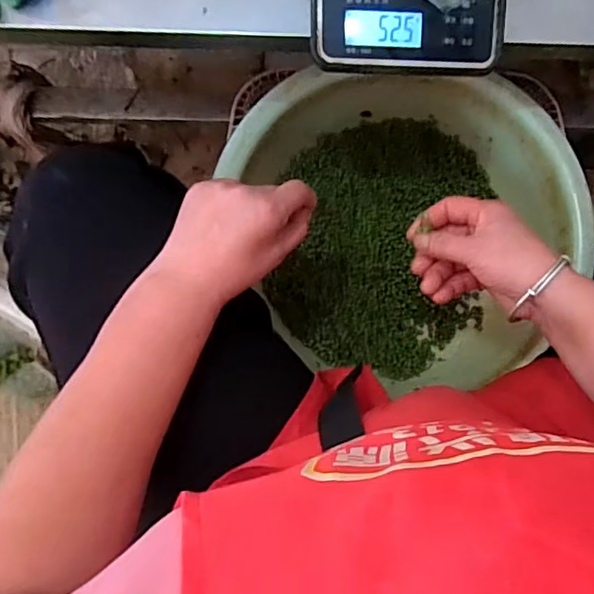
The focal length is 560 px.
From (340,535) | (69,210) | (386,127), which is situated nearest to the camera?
(340,535)

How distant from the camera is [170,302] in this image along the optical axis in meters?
0.371

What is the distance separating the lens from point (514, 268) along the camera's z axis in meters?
0.374

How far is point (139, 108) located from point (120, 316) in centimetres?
38.6

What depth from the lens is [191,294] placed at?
1.235ft

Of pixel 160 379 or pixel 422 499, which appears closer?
pixel 422 499

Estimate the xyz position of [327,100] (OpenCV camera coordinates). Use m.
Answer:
(0.036, -0.228, 0.635)

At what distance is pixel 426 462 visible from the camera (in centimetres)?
24.9

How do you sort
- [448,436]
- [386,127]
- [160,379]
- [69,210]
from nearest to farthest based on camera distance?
1. [448,436]
2. [160,379]
3. [69,210]
4. [386,127]

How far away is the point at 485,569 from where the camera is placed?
0.592ft

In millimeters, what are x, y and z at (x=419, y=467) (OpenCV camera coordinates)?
(54, 74, 246)

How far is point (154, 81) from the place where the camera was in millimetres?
912

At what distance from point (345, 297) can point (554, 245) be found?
0.236 meters

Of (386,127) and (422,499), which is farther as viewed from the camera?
(386,127)

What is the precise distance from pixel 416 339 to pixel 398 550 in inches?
18.55

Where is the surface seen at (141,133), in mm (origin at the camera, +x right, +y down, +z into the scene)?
(-242, -261, 911)

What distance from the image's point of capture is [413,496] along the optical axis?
0.738ft

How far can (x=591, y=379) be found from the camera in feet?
1.174

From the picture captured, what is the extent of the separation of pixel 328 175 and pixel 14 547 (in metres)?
0.473

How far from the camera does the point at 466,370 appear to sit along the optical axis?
0.583m

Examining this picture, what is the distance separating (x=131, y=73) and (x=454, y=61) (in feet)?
2.022

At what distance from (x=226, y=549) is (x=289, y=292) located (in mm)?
433

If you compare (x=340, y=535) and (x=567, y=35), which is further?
(x=567, y=35)
